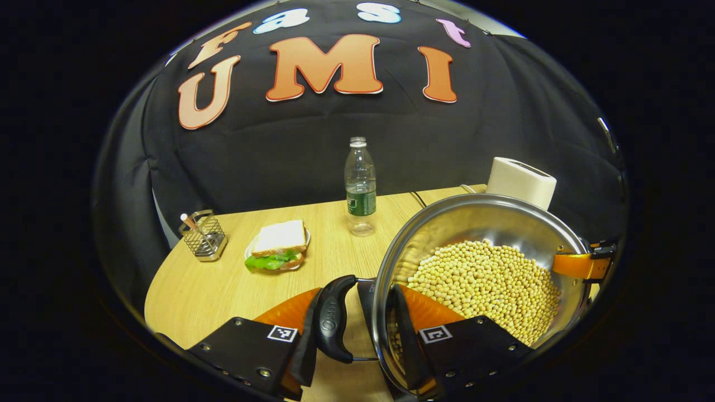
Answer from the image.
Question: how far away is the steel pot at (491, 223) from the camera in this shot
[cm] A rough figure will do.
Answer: 20 centimeters

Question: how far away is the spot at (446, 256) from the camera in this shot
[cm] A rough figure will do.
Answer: 19 centimeters

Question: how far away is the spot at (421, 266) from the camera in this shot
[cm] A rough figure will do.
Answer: 18 centimeters

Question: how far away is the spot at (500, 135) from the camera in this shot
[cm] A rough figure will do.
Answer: 52 centimeters

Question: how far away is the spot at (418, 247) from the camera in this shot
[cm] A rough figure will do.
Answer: 17 centimeters

